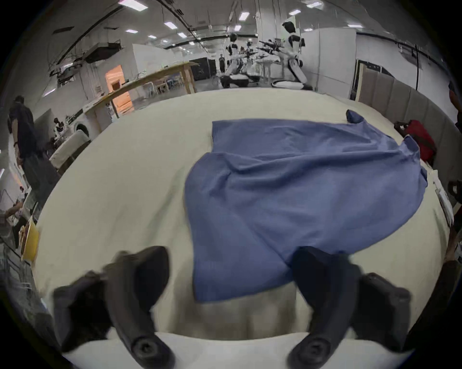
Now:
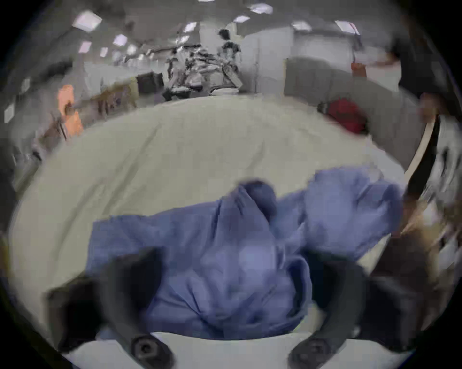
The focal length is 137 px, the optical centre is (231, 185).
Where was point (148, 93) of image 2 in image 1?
[201, 79]
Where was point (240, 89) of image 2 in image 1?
[305, 84]
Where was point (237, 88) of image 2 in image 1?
[302, 83]
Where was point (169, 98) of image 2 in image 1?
[227, 85]
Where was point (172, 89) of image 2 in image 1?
[231, 76]
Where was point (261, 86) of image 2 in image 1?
[323, 83]
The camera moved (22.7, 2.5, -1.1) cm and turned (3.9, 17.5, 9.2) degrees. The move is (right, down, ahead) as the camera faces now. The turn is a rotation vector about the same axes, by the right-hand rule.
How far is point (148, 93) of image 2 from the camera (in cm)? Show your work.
Match in image 1: (201, 79)
Lens distortion: too large to triangulate
Depth by eye ~ 537.4 cm
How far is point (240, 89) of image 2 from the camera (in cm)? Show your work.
Match in image 1: (305, 84)
Lens distortion: too large to triangulate
Depth by eye ~ 204.3 cm
